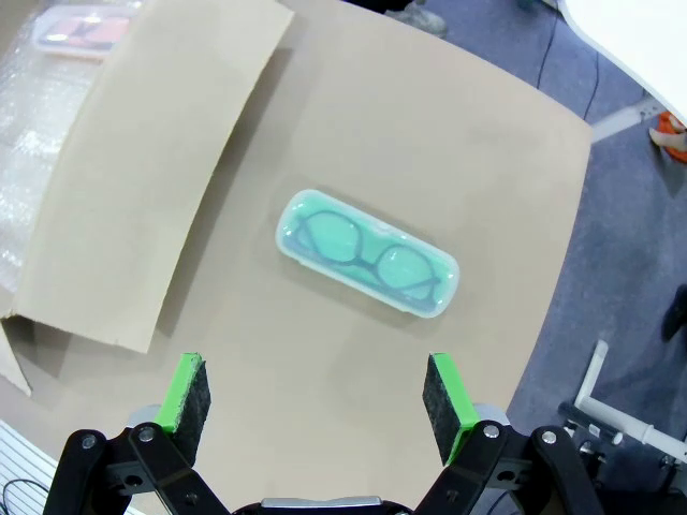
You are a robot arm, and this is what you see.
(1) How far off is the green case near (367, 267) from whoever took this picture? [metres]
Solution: approx. 0.328 metres
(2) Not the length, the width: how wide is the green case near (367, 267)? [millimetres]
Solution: approx. 62 millimetres
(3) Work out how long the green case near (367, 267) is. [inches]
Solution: approx. 6.4 inches
